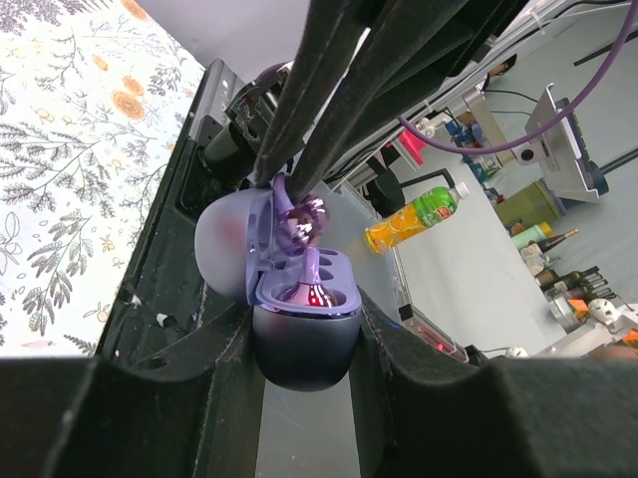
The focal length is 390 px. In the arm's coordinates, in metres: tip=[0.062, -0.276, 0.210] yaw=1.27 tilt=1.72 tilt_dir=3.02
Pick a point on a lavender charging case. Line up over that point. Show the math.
Lavender charging case: pixel (304, 344)
Going straight down, the gripper lands at: (61, 445)
Error right in the picture ≈ -0.023 m (as if seen from straight overhead; perspective puts the point's pixel right of the landing spot)
Error up in the picture ≈ -0.050 m (as if seen from straight overhead; perspective puts the point's pixel above the landing spot)
Picture right, in the arm's axes = (cos(yaw), sin(yaw)) = (cos(1.27), sin(1.27)) = (0.296, 0.955)
Picture up, in the arm's axes = (-sin(yaw), cos(yaw)) = (-0.955, 0.296)
Move = error right · picture right + error up · picture up = -0.023 · (0.296, 0.955) + (-0.050) · (-0.955, 0.296) = (0.041, -0.037) m
Goal = tip + move = (0.062, -0.276) + (0.041, -0.037) = (0.103, -0.313) m
Distance to move = √(0.041² + (-0.037)²) = 0.055 m
Lined up before the move (within 0.02 m)? 0.055 ≥ 0.02, so no
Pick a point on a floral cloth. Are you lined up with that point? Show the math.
Floral cloth: pixel (98, 85)
Going straight down, the gripper lands at: (61, 445)
Error right in the picture ≈ -0.142 m (as if seen from straight overhead; perspective puts the point's pixel right of the landing spot)
Error up in the picture ≈ 0.314 m
Picture right, in the arm's axes = (cos(yaw), sin(yaw)) = (cos(1.27), sin(1.27)) = (0.296, 0.955)
Picture up, in the arm's axes = (-sin(yaw), cos(yaw)) = (-0.955, 0.296)
Move = error right · picture right + error up · picture up = -0.142 · (0.296, 0.955) + 0.314 · (-0.955, 0.296) = (-0.342, -0.043) m
Goal = tip + move = (0.062, -0.276) + (-0.342, -0.043) = (-0.280, -0.319) m
Distance to move = √((-0.342)² + (-0.043)²) = 0.345 m
Lined up (within 0.02 m)? 0.345 ≥ 0.02, so no
